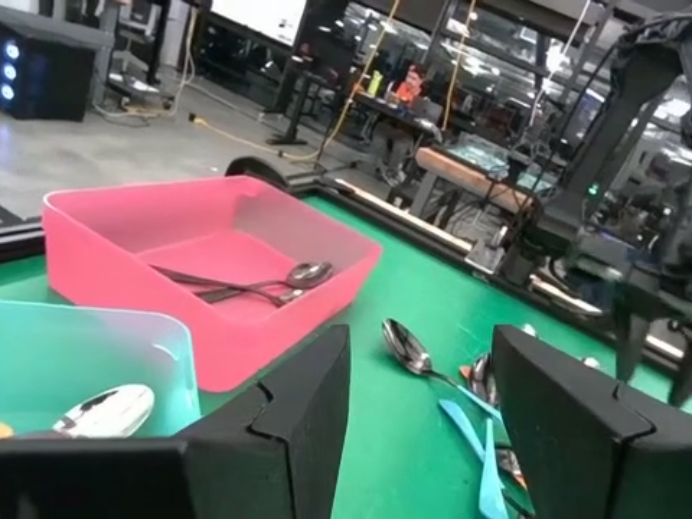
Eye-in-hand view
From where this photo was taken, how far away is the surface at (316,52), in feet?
11.9
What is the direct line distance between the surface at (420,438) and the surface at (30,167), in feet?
8.0
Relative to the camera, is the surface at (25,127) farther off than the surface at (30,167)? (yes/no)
Yes.
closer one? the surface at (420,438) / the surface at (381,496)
surface at (381,496)
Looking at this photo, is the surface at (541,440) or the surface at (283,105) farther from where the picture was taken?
surface at (283,105)
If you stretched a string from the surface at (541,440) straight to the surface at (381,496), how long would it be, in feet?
0.8
